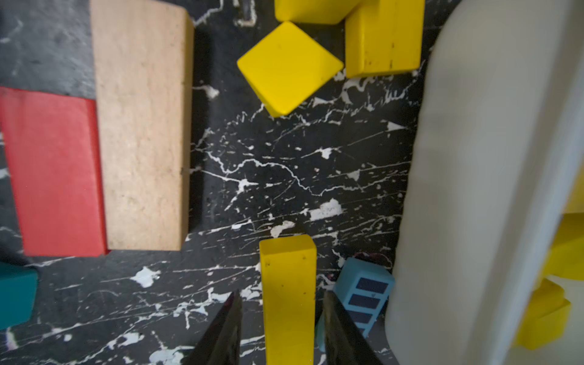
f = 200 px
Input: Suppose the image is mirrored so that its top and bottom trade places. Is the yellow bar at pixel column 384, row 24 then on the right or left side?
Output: right
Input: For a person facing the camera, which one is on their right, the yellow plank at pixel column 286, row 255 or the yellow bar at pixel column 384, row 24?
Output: the yellow plank
